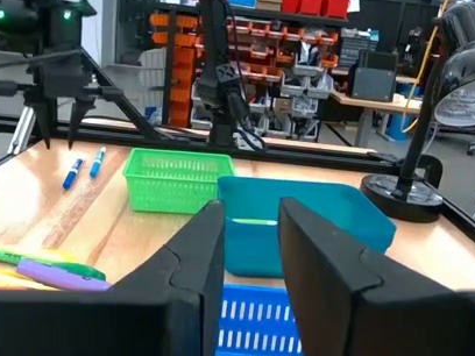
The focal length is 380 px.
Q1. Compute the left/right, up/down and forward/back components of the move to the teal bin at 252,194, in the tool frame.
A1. 4.2 centimeters right, 17.5 centimeters down, 34.6 centimeters forward

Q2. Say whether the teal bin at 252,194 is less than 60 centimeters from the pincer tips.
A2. yes

